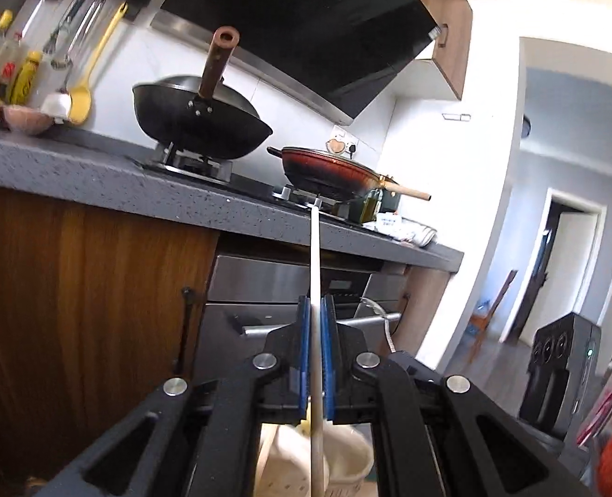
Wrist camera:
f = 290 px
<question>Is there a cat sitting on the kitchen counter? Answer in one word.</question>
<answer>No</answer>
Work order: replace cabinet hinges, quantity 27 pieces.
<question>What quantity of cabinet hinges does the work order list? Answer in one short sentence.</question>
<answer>The work order lists 27 pieces.</answer>
<question>How far from the camera would you say the spot at (539, 317) is (meters)? Reply in plain English.</question>
<answer>The camera is separated from the spot at (539, 317) by 3.1 m.</answer>
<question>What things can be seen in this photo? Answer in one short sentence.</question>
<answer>There are two pans on a stove, a grey countertop, hanging utensils, a range hood, wooden cabinets, a doorway and a black gripper.</answer>
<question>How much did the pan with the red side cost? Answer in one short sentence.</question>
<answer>The photo can't show what that pan cost.</answer>
<question>Distance of the spot at (514, 261) from camera < 6.3 m?</question>
<answer>Yes.</answer>
